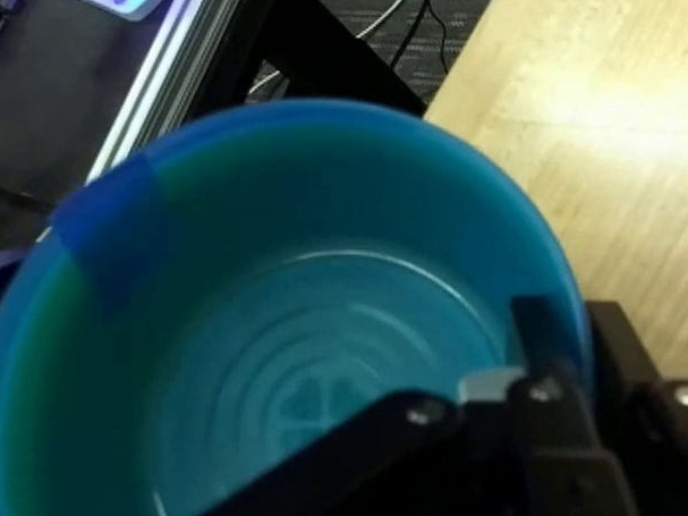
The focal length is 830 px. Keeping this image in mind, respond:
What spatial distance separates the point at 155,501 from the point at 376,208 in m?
0.08

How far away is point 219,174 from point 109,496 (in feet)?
0.24

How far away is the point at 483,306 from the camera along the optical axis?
189mm

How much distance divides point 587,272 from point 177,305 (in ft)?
0.36

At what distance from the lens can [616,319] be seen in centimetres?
15.2

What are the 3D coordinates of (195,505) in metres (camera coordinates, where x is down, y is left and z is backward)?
(0.057, 0.034, -0.193)

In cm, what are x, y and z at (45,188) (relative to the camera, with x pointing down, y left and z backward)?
(-4.5, 19.3, -56.4)

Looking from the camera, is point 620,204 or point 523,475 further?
point 620,204

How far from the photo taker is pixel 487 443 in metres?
0.12

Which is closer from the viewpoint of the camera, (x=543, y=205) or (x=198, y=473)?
(x=198, y=473)

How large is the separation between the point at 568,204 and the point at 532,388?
12.0 centimetres

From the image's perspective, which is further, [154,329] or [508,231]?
[154,329]

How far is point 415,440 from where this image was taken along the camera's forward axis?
4.36 inches

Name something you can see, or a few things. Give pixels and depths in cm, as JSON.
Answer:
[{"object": "blue bowl", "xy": [308, 347], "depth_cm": 19.8}]

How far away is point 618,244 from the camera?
22.2 cm

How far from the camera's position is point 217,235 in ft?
0.64

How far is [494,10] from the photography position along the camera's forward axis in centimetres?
27.4

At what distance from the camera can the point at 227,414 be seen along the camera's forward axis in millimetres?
197
